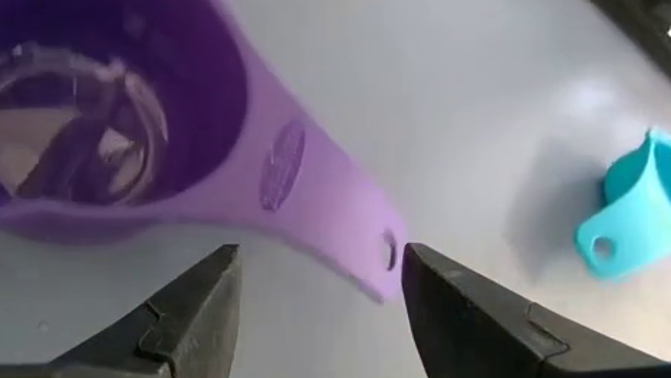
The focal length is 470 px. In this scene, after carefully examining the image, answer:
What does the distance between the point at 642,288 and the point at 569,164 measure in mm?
75

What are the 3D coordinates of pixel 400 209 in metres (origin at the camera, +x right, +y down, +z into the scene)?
(0.024, 0.008, 0.182)

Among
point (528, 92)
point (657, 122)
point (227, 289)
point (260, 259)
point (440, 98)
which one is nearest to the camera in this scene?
point (227, 289)

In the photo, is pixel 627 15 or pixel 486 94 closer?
pixel 486 94

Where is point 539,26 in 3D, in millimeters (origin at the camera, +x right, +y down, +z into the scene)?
(134, -108, 326)

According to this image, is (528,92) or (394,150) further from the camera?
(528,92)

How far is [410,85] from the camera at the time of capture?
21.7 centimetres

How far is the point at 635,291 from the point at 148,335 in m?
0.269

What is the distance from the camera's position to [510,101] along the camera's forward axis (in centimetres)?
26.4

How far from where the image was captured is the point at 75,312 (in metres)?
0.106

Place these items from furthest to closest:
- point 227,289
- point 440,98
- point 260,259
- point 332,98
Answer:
point 440,98 > point 332,98 > point 260,259 > point 227,289

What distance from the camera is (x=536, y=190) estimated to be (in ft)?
0.794

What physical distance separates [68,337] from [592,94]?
13.40 inches

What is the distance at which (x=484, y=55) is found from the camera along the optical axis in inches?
10.56

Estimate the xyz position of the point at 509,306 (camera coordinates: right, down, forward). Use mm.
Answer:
(27, 19, 77)

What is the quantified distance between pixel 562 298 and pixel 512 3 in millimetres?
196

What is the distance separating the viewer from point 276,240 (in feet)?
0.479

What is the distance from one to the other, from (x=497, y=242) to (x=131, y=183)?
15.4cm

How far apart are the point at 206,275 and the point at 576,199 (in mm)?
232

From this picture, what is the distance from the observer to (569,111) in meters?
0.299

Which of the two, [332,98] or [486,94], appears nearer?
[332,98]

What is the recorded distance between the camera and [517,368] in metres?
0.066

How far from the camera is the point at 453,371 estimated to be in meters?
0.085
